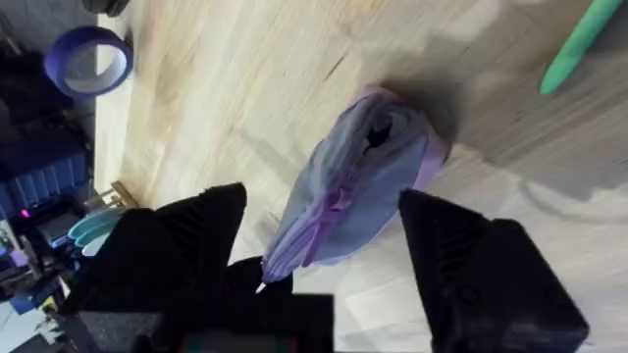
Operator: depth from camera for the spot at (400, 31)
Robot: about 0.241 m
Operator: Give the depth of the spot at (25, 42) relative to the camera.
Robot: about 3.567 m
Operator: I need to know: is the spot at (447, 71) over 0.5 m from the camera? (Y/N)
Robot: N
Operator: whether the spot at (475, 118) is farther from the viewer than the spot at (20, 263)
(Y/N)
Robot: N
